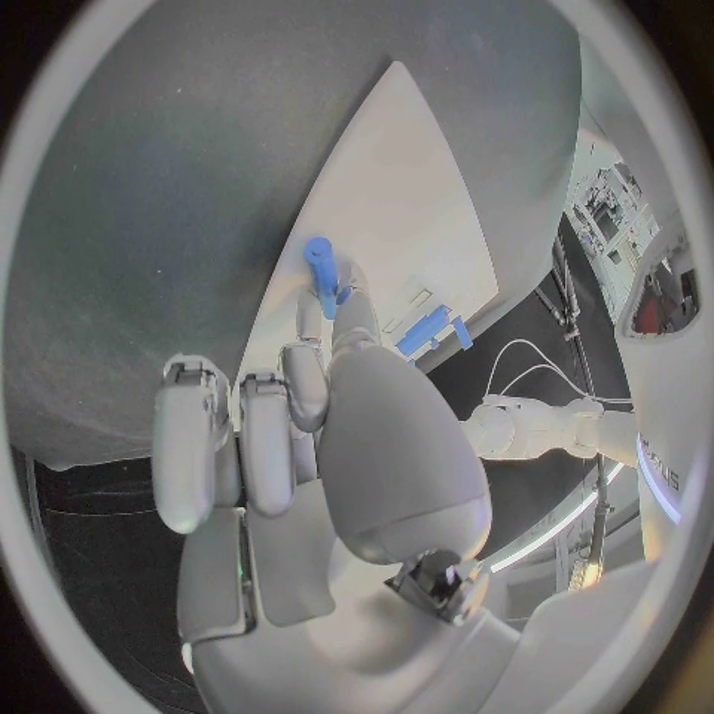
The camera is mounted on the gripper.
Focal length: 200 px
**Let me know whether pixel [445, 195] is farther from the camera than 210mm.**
Nope

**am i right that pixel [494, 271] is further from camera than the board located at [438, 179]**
Yep

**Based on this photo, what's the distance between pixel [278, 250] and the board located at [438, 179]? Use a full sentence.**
The distance from pixel [278, 250] to the board located at [438, 179] is 93mm.

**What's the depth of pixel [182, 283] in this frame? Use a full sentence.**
The range from the camera to pixel [182, 283] is 77mm.

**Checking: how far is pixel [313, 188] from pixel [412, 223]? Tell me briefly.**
Straight-line distance, pixel [313, 188] to pixel [412, 223]: 66mm.

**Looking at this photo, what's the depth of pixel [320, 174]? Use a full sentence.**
In camera coordinates, pixel [320, 174] has a depth of 72mm.

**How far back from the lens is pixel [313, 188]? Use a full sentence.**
In camera coordinates, pixel [313, 188] has a depth of 76mm.

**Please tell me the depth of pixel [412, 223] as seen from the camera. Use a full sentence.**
The depth of pixel [412, 223] is 111mm.

